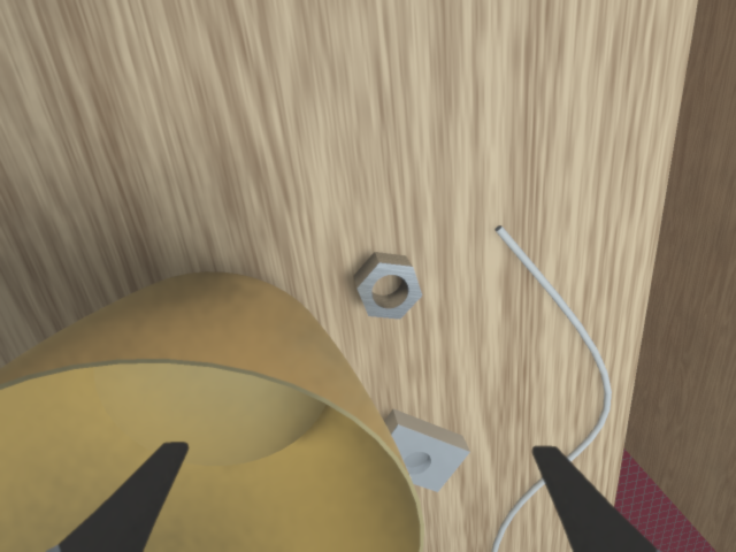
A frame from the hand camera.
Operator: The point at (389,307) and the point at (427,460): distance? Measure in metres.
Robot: 0.15 metres
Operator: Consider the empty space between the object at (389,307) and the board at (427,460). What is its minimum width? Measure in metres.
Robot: 0.09 metres
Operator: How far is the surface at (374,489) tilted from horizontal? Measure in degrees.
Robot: 79 degrees
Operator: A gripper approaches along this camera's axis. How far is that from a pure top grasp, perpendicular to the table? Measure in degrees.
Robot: 25 degrees
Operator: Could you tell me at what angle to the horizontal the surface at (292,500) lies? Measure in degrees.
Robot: 76 degrees
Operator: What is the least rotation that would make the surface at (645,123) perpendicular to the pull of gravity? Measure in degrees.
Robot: 0 degrees
